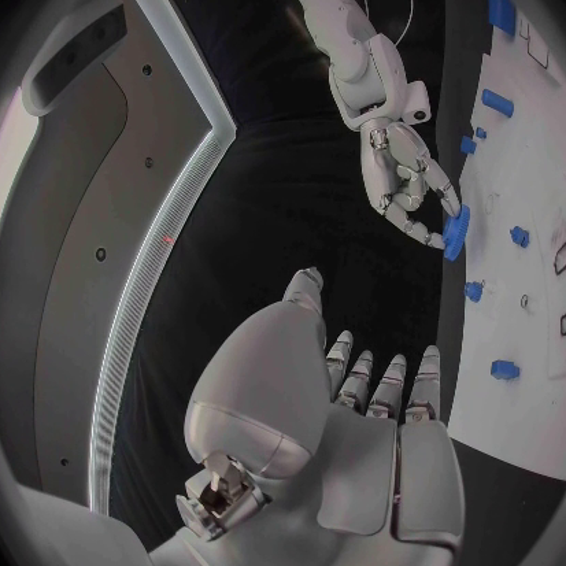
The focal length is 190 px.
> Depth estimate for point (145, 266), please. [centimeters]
I'd say 116.2 cm.
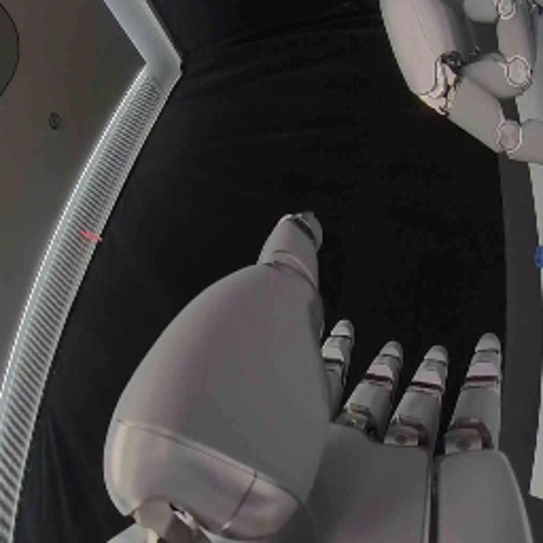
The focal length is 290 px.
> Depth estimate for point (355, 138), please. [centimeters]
I'd say 82.8 cm.
